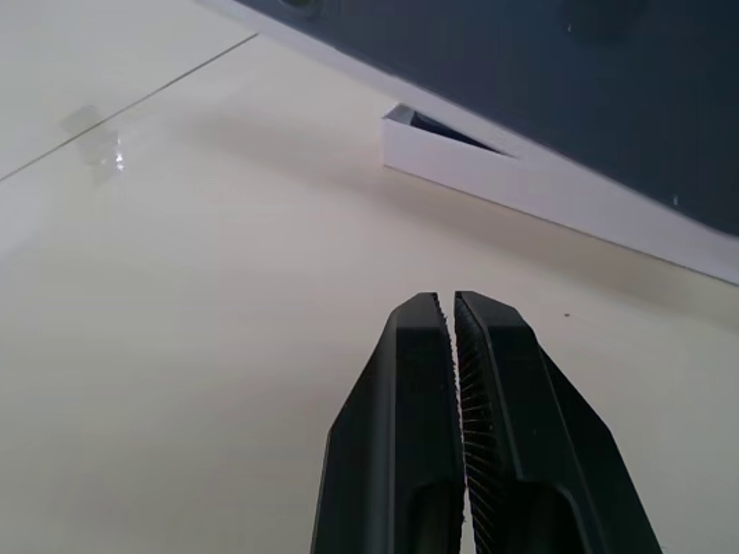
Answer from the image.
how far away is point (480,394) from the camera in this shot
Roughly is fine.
71 millimetres
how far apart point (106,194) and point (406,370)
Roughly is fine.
187 millimetres
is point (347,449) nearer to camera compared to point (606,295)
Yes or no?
Yes
